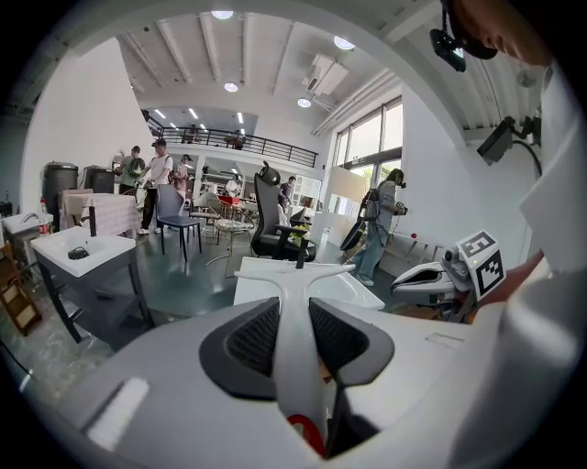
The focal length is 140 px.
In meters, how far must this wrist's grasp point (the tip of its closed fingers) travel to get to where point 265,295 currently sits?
0.413

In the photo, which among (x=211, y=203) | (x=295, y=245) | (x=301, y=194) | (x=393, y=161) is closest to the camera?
(x=295, y=245)

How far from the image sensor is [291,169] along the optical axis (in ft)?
20.230

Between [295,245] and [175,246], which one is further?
[175,246]

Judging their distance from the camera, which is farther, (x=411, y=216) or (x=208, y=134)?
(x=208, y=134)

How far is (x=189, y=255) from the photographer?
1.507 m

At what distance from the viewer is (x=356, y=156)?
13.830ft

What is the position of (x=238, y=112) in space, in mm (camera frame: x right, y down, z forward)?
(-2586, -5708, 5021)

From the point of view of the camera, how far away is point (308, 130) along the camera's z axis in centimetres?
593.6

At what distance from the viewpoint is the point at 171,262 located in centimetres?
123.2

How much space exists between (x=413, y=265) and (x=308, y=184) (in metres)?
4.150

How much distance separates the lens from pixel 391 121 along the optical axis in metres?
2.741

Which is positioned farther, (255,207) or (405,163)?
(405,163)

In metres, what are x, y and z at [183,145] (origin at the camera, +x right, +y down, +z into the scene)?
(-4.933, -3.992, 4.659)

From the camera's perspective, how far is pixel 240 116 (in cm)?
547.3

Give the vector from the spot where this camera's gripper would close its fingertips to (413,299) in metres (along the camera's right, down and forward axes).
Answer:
(0.184, 0.054, 0.058)

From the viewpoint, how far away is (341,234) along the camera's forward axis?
355.7cm

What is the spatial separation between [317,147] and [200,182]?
5.879 m

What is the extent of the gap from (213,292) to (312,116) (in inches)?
316.17

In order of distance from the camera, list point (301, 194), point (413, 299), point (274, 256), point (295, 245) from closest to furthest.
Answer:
point (413, 299) < point (274, 256) < point (295, 245) < point (301, 194)

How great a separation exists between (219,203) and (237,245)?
2.460ft

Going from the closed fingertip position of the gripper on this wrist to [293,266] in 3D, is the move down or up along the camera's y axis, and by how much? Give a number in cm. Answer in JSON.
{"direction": "down", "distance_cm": 13.2}

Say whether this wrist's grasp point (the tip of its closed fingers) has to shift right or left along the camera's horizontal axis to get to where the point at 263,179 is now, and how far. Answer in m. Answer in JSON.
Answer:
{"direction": "left", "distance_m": 0.271}

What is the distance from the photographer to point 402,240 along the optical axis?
2.110 meters

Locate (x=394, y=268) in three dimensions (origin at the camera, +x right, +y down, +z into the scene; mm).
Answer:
(1910, 673, 2219)

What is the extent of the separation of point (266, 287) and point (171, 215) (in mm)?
1705

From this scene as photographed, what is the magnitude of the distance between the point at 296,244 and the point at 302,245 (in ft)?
1.869
